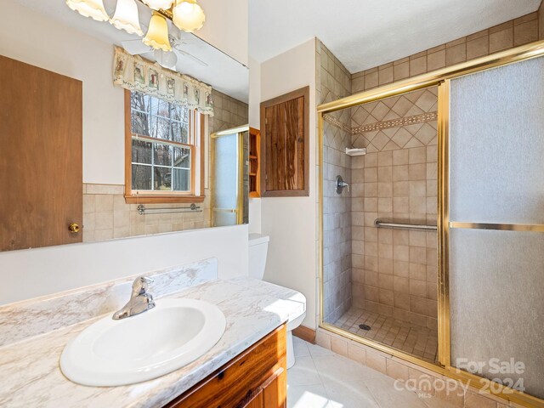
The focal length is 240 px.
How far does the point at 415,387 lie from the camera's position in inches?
56.0

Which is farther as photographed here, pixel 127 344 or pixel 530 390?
pixel 530 390

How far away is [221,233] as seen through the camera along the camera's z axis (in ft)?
4.09

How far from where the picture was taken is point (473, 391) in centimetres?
126

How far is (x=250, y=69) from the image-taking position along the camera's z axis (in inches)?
83.1

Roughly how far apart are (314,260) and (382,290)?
0.94 meters

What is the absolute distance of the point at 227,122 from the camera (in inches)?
50.1

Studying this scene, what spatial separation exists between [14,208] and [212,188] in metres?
0.68

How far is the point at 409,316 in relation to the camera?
7.16 feet

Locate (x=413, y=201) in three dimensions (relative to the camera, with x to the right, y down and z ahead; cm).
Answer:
(129, -3, 216)

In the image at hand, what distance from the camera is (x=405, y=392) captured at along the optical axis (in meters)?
1.40

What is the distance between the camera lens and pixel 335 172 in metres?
2.13

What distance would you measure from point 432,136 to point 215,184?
194 cm

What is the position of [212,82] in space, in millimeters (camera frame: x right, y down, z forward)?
(-297, -609, 1195)

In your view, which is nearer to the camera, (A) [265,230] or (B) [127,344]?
(B) [127,344]

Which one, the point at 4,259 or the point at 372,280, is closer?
the point at 4,259

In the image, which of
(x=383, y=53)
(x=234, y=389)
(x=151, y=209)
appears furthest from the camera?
(x=383, y=53)

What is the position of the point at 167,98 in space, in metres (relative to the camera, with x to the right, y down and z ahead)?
(-0.44, -0.44, 1.00)

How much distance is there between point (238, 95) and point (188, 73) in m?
0.31

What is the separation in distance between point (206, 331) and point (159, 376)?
0.17 metres

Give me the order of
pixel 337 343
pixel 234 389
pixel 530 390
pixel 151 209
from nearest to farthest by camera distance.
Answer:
pixel 234 389
pixel 151 209
pixel 530 390
pixel 337 343

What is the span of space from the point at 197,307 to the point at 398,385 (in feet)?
4.64

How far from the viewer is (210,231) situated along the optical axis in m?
1.19
